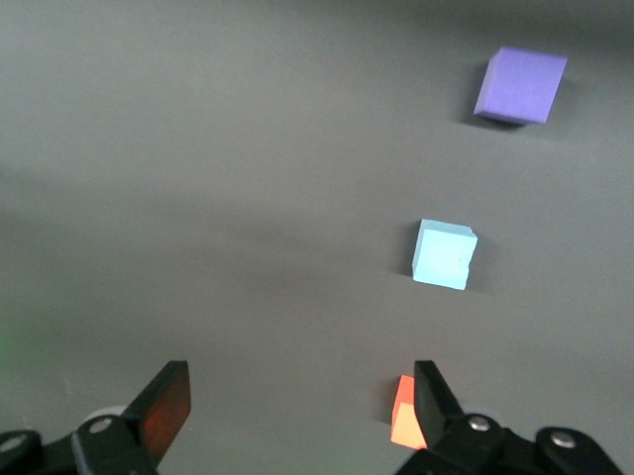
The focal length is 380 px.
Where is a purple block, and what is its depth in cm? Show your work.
Location: (522, 78)
Edge pixels: (486, 75), (554, 96)
Size in pixels = sqrt((554 - 486)^2 + (96 - 75)^2) = 71 px
Real size ≈ 6.9 cm
Depth = focal length * real size / size in pixels = 380 * 6.9 / 71 = 36.9 cm
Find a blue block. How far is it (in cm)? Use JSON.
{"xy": [446, 246], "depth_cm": 42.5}
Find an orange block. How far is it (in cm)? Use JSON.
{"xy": [406, 429], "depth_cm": 48.8}
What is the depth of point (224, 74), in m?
0.494
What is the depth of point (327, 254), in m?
0.520
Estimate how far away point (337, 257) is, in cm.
51.8
